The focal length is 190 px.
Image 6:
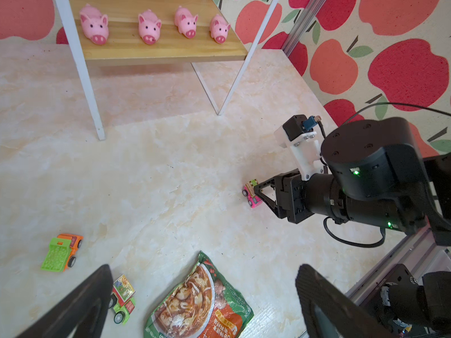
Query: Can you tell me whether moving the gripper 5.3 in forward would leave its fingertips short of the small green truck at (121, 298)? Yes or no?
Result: No
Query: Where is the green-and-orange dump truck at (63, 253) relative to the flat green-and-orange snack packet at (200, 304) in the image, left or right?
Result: left
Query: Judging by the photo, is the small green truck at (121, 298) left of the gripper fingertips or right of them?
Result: left
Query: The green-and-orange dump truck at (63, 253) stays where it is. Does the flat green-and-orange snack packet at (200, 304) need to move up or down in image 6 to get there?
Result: up
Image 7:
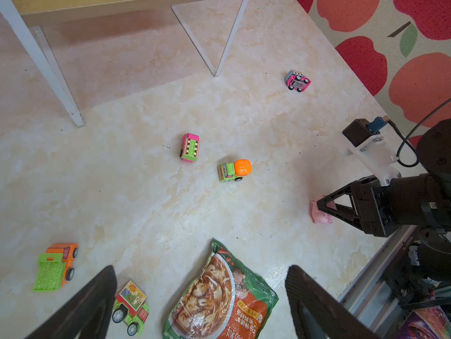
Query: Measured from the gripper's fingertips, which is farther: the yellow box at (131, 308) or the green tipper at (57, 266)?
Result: green tipper
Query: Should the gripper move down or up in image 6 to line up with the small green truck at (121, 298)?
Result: down
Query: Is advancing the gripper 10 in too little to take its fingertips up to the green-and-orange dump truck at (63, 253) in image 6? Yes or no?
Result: No
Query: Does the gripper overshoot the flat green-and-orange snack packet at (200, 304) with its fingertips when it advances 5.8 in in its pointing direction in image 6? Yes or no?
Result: Yes
